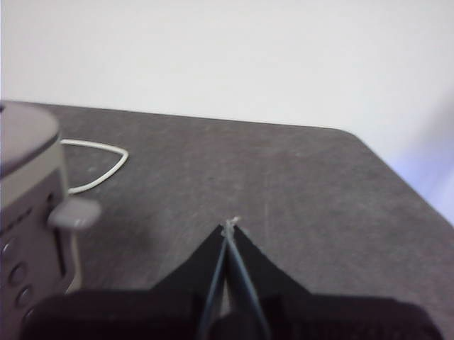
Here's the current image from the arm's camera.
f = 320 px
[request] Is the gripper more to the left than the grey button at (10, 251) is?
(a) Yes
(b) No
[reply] b
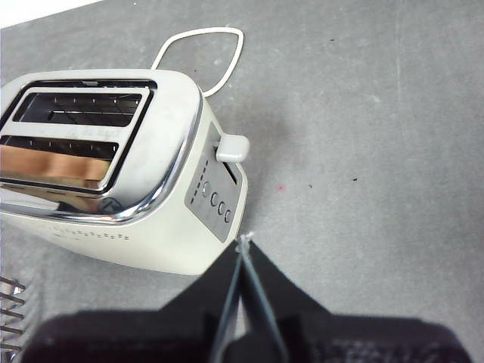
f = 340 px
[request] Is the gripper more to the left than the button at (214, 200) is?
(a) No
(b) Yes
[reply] a
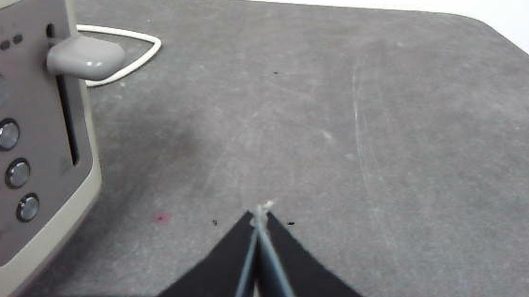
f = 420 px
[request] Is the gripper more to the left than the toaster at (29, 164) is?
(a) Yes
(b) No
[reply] b
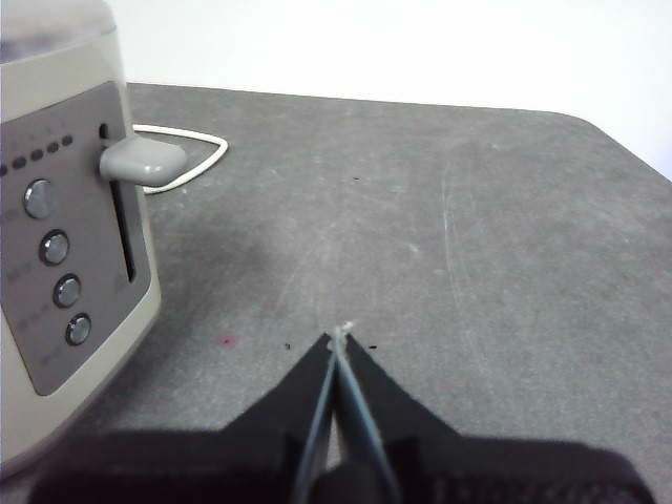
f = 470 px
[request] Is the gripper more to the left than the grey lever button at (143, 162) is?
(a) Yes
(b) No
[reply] b
